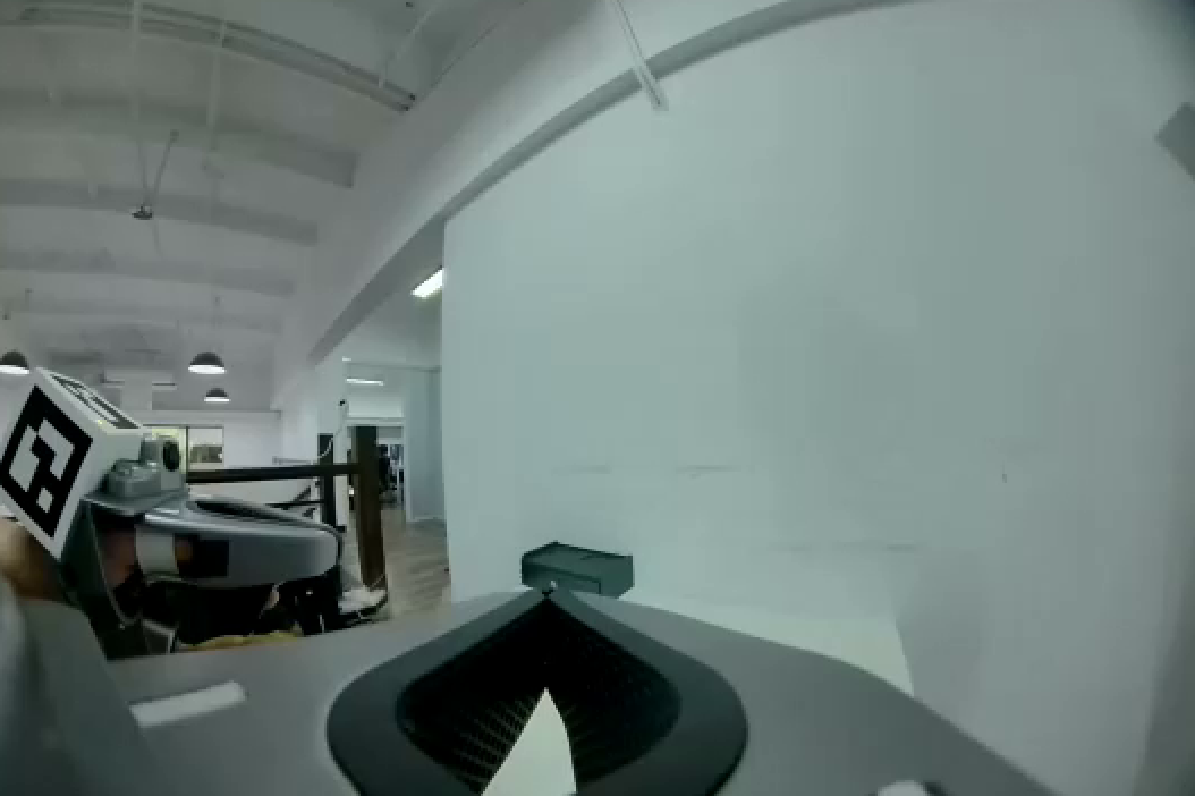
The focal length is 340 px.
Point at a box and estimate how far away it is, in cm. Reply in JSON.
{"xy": [577, 570], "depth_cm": 72.3}
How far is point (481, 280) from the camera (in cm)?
113.3
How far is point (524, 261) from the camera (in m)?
0.990
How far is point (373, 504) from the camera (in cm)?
215.0
